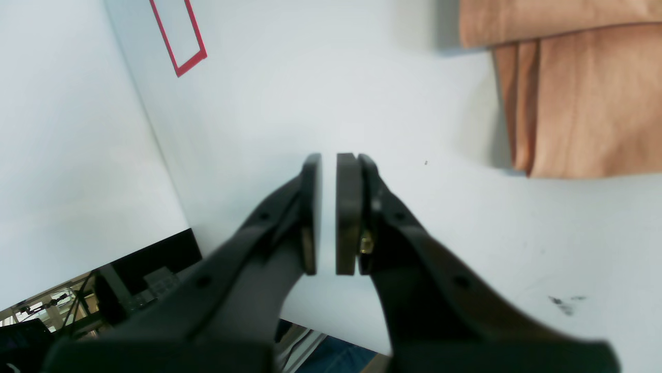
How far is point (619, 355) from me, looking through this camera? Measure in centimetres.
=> 15.7 centimetres
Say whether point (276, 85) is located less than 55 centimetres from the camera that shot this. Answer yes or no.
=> yes
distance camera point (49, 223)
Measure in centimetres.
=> 39.6 centimetres
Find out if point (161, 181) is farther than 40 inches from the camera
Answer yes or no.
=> no
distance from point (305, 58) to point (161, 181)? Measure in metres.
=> 0.381 metres
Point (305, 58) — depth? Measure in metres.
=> 0.241 metres
